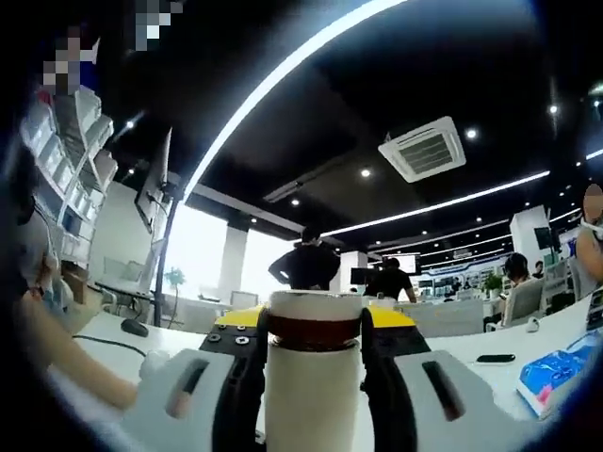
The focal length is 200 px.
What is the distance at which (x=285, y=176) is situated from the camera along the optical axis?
3.425 m

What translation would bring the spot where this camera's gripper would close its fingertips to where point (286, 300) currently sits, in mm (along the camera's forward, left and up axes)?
(-28, 24, 12)

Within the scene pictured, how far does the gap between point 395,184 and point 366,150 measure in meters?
1.014

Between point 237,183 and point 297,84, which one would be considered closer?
point 297,84

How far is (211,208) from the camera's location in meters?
4.514

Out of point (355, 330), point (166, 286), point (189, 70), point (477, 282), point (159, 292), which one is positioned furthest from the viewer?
point (477, 282)

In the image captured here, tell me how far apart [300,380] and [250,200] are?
4416 mm

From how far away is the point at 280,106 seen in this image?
6.990 feet

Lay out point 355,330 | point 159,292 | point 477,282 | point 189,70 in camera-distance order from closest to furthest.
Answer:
point 355,330 → point 159,292 → point 189,70 → point 477,282

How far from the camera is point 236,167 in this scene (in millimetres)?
3242

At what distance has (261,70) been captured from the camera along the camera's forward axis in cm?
162.8

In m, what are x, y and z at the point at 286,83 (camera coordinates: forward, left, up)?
(1.818, 0.275, 1.517)

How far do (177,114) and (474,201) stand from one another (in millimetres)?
5924

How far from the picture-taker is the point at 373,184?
338.2 cm

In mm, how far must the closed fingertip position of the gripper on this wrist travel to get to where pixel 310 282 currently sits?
1819

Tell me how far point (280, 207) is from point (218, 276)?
7.331ft

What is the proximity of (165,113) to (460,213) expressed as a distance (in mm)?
6284

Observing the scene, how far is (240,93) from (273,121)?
60.7 centimetres

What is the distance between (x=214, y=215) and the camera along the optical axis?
181.66 inches

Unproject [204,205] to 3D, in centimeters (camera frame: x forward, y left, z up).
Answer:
(438.0, 261.9, 35.1)

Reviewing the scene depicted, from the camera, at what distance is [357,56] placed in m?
1.442

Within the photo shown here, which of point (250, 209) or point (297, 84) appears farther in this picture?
point (250, 209)

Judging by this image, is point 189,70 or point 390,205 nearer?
point 189,70

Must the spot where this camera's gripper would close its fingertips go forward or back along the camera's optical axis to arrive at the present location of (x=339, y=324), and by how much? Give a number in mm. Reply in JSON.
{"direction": "back", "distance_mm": 34}

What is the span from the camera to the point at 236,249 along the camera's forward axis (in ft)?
15.973

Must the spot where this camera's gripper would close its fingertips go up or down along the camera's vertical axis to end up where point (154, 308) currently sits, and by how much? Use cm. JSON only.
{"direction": "down", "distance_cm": 35.0}

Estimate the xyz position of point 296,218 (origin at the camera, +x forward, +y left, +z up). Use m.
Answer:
(4.951, 0.382, 0.029)
